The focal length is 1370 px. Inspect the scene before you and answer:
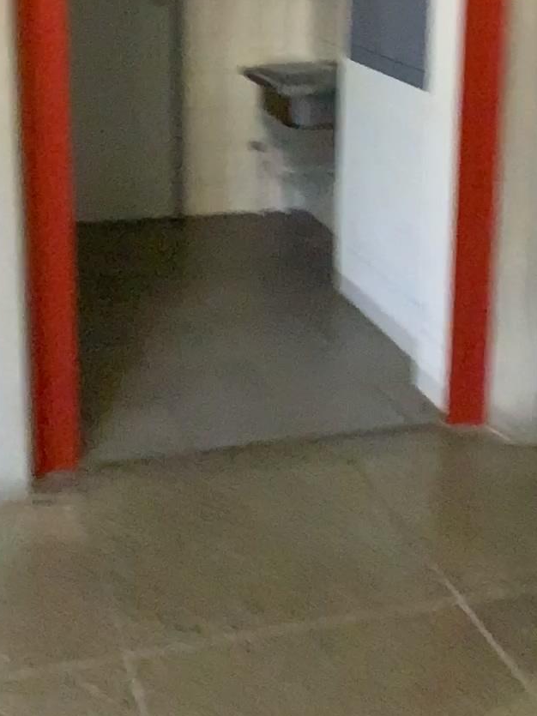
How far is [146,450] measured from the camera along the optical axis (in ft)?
11.4

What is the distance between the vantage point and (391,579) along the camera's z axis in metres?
2.89

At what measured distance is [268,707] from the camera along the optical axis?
2468mm

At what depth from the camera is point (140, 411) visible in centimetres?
370

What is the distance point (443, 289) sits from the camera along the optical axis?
11.8ft

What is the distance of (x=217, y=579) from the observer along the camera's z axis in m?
2.89

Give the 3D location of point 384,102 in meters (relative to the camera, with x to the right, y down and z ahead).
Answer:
(0.36, -0.78, 4.14)

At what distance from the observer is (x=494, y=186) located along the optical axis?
3362mm

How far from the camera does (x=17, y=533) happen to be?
3055 mm

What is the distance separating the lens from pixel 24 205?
10.0 feet
